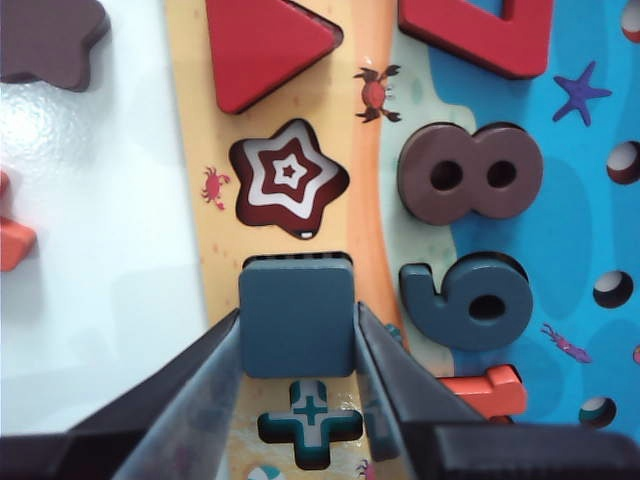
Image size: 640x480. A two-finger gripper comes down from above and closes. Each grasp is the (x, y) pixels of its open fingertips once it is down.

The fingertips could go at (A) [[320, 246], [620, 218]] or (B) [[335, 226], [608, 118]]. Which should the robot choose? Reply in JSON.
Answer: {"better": "B", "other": "slips"}

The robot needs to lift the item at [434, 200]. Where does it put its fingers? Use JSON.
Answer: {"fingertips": [[318, 134], [606, 214]]}

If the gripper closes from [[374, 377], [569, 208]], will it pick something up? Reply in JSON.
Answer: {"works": true}

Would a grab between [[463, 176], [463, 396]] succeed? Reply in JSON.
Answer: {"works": false, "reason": "blocked"}

